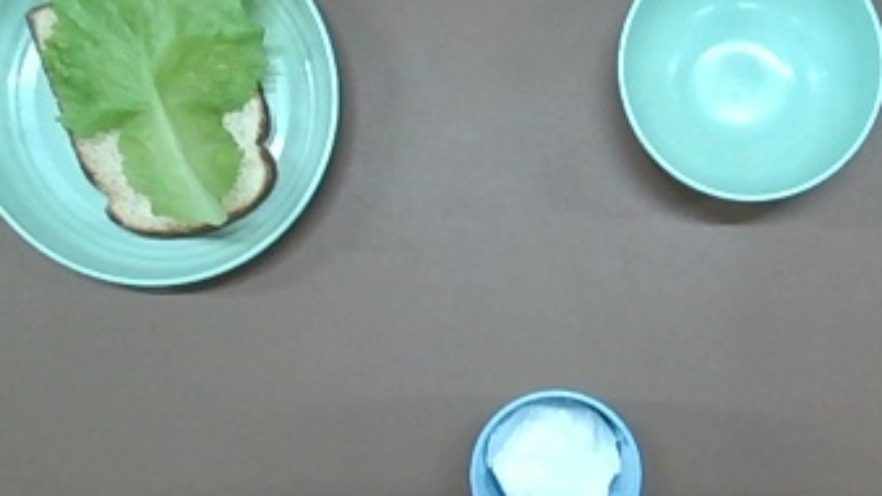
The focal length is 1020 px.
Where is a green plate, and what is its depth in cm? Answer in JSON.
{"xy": [19, 147], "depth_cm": 53.6}
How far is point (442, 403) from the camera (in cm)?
56.5
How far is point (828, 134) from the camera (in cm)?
52.8
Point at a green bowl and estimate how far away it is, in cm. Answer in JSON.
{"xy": [755, 40], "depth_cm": 54.2}
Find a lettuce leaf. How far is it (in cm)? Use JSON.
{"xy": [157, 40], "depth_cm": 51.2}
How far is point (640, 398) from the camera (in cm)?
56.8
